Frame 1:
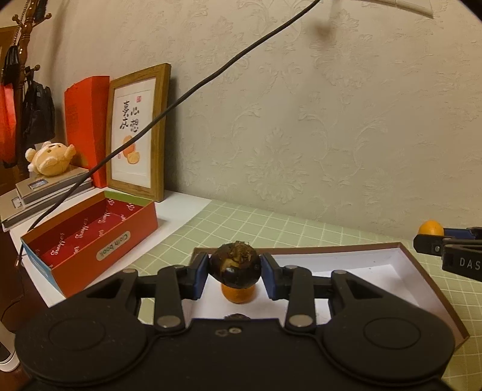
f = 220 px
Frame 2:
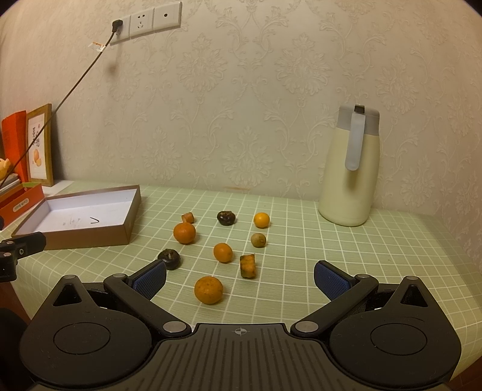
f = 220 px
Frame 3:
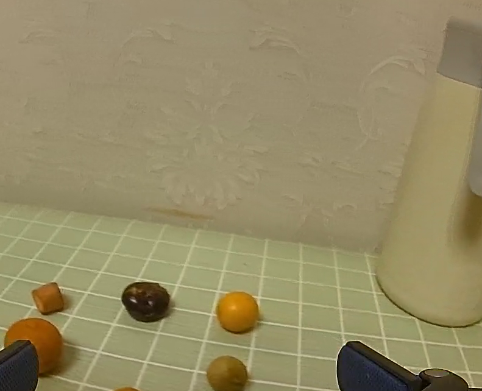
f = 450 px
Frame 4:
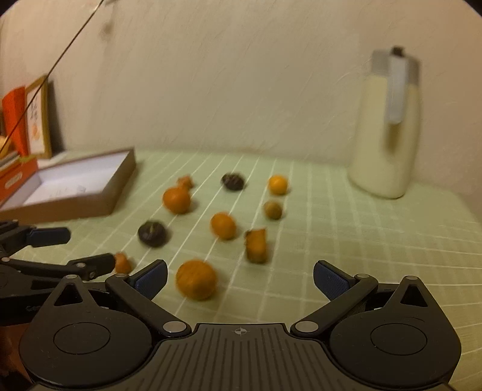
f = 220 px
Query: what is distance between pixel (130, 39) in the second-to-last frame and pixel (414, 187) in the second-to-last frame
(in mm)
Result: My estimate is 323 millimetres.
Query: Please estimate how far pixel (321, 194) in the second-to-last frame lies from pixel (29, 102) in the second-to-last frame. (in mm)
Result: Roughly 360 millimetres.
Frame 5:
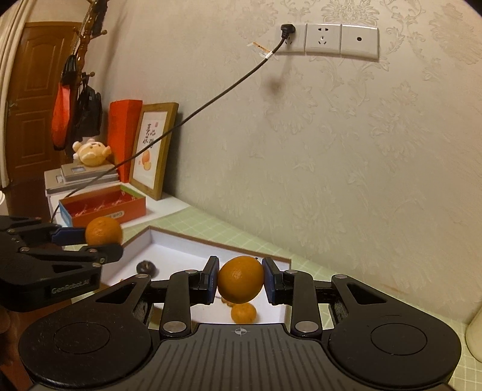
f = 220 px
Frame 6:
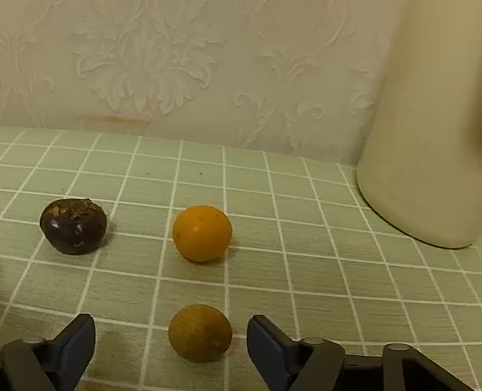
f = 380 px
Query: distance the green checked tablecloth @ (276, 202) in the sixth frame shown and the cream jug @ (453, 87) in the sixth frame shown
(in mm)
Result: roughly 159 millimetres
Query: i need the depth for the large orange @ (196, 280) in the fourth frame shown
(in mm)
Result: Approximately 196 millimetres.
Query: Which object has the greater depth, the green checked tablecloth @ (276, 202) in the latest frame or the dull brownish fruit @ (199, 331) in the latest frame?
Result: The more distant is the green checked tablecloth.
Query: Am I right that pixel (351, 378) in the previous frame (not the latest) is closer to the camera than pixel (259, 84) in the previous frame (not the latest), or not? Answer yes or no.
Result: yes
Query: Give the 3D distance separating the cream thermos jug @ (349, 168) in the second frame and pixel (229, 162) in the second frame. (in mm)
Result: Just about 340 millimetres.
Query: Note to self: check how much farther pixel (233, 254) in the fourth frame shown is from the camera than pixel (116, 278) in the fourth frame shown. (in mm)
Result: That's about 181 millimetres.
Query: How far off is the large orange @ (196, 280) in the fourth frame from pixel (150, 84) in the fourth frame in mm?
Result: It comes to 530 millimetres.
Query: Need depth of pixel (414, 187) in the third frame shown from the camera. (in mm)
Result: 387 millimetres from the camera.
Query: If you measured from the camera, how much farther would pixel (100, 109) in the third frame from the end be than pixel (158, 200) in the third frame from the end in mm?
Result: That's about 202 millimetres.
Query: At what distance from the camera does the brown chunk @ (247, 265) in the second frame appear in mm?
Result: The brown chunk @ (247, 265) in the second frame sits about 336 millimetres away.
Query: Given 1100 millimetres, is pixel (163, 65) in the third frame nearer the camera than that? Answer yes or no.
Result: yes
